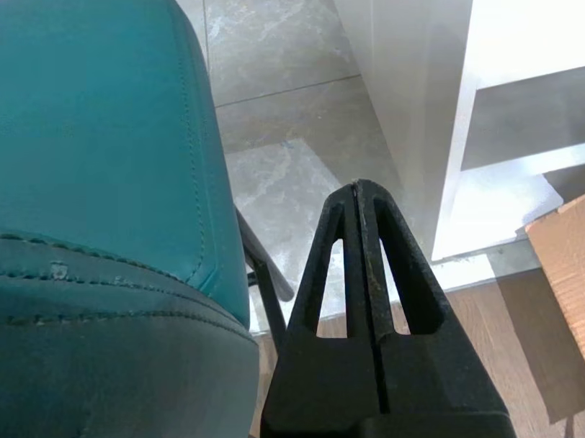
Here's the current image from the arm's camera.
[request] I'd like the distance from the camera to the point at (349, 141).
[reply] 105.3 centimetres
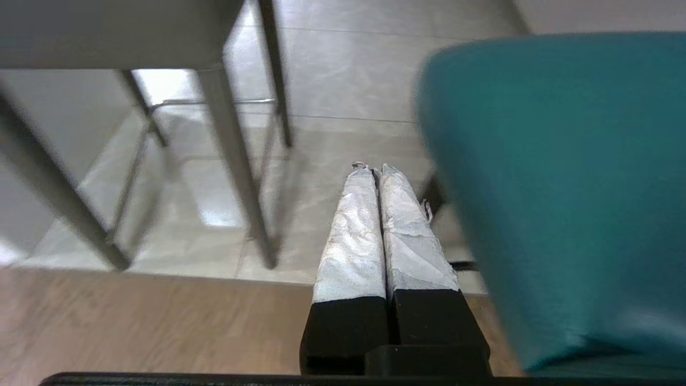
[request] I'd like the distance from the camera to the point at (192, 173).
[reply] 101.8 centimetres
